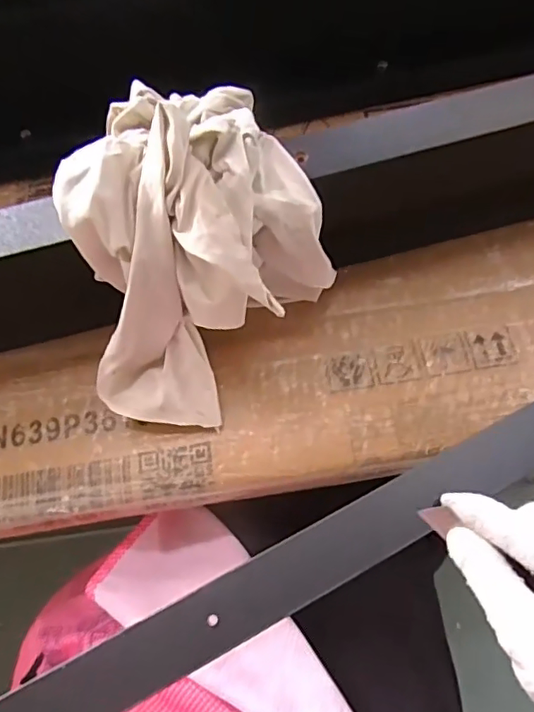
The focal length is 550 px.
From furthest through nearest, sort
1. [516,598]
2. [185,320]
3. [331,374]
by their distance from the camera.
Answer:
1. [331,374]
2. [185,320]
3. [516,598]

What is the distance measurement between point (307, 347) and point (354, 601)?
0.192m

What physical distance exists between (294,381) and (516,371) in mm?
164

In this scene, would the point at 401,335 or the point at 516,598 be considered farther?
the point at 401,335

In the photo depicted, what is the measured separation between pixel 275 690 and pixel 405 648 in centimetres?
9.8

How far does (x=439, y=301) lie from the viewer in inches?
17.03

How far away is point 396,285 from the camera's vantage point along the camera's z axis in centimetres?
43.9

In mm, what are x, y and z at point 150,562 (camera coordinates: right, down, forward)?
(-96, 170, 456)

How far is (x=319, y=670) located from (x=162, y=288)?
289mm

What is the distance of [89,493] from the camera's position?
0.390m

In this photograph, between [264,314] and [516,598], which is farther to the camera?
[264,314]

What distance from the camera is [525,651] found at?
0.277m

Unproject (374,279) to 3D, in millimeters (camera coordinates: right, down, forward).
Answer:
(86, -61, 441)

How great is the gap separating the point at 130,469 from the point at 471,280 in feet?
0.976

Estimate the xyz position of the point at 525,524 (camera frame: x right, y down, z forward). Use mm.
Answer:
(139, 91, 298)

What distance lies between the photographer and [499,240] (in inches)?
17.60

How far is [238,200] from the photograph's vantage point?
1.032 feet

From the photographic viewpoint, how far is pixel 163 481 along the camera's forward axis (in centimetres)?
39.2

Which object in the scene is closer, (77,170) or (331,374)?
(77,170)

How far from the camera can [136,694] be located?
29.2cm

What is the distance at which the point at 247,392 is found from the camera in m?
0.412

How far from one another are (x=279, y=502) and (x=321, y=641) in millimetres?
111

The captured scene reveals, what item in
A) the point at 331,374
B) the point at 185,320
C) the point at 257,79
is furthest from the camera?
the point at 257,79
